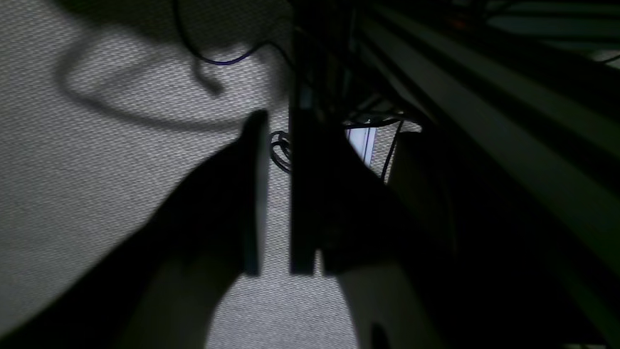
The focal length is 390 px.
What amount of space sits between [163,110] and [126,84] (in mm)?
66

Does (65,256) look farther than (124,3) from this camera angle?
Yes

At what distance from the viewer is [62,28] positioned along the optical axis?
0.541 meters

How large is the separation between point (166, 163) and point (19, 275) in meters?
0.426

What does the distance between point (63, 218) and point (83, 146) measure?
162 mm

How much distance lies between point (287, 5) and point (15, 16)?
0.399m

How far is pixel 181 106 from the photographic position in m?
0.596

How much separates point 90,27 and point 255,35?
9.55 inches

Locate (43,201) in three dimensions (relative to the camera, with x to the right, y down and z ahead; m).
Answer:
(-0.482, 0.048, 0.674)

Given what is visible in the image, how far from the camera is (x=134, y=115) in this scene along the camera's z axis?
1.977 ft

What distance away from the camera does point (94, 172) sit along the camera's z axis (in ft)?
2.124

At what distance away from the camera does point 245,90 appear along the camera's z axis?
584 millimetres

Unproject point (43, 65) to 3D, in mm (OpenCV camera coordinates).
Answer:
(-408, -166, 566)

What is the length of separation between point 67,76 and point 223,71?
0.798 ft

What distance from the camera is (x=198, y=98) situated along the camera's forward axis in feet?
1.936

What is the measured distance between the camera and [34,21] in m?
0.537

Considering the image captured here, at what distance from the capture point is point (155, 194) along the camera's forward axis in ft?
2.195

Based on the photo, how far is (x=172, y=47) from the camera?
0.555m

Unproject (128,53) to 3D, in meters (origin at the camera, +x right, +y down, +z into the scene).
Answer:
(-0.271, -0.180, 0.559)
